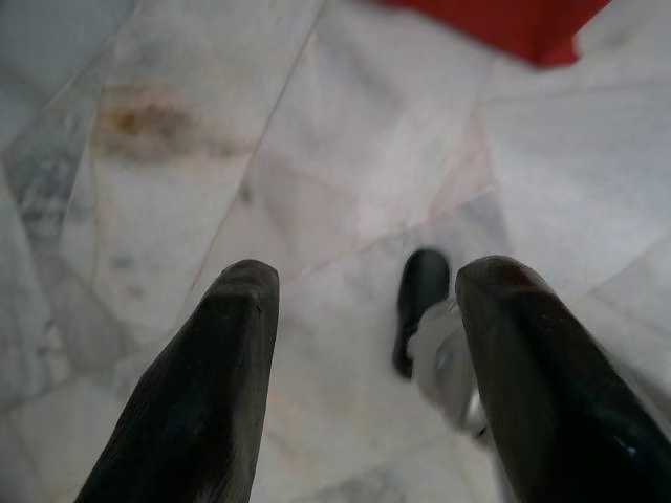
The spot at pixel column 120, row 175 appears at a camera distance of 0.662 metres.
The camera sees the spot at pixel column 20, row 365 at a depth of 0.694 metres.
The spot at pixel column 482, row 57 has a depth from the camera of 0.605 metres.
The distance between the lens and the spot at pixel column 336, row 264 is 0.634 metres.
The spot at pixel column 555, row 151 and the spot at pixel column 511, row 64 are 0.139 metres apart.
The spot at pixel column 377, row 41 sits 0.619 metres from the camera.
